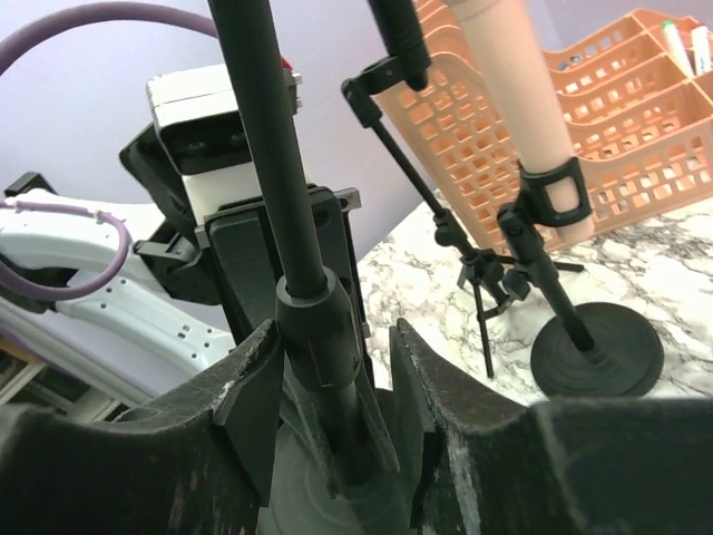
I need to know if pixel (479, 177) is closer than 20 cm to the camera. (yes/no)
No
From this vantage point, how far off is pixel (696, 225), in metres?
0.430 m.
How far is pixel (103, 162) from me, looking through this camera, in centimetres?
Roughly 64.7 cm from the viewpoint.
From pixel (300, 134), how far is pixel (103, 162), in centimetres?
30.5 cm
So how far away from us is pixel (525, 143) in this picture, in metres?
Maybe 0.268 m.
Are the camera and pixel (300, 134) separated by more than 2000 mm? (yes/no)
No
